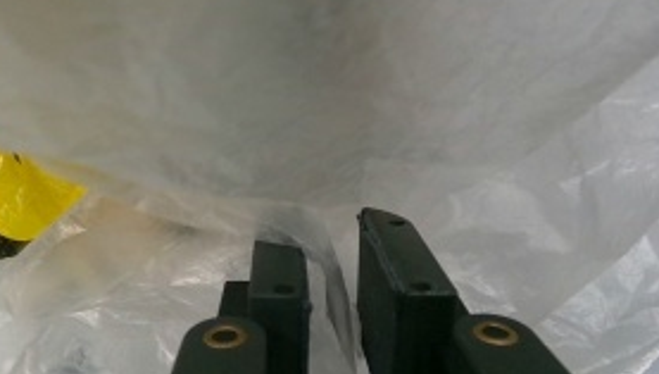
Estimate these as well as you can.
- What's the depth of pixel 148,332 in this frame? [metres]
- 0.135 metres
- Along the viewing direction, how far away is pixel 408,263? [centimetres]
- 8.5 centimetres
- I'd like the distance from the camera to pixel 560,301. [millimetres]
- 167 millimetres
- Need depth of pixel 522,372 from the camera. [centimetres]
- 6.4 centimetres
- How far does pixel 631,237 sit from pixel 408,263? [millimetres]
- 119 millimetres
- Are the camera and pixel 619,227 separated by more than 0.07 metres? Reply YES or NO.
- YES
